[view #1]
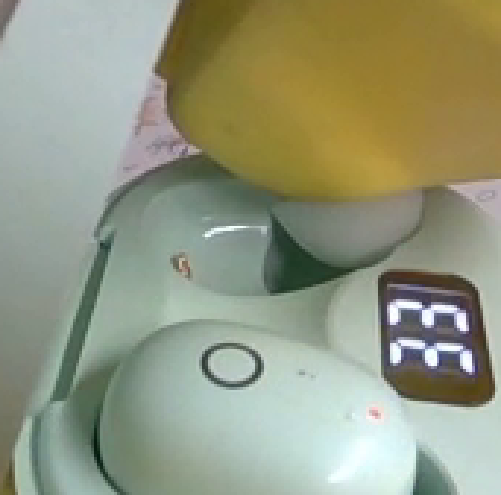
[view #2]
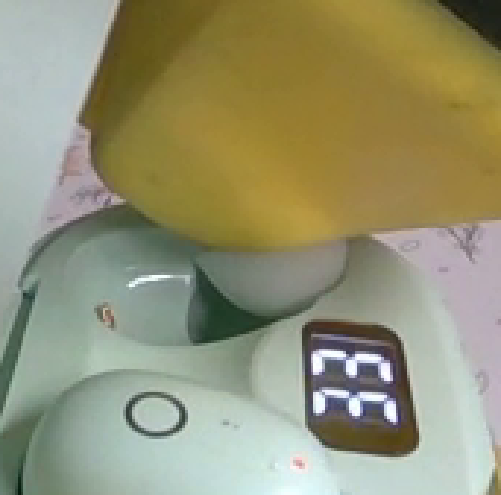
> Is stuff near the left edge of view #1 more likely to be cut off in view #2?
yes
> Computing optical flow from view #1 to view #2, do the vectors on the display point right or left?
left
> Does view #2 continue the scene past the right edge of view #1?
yes
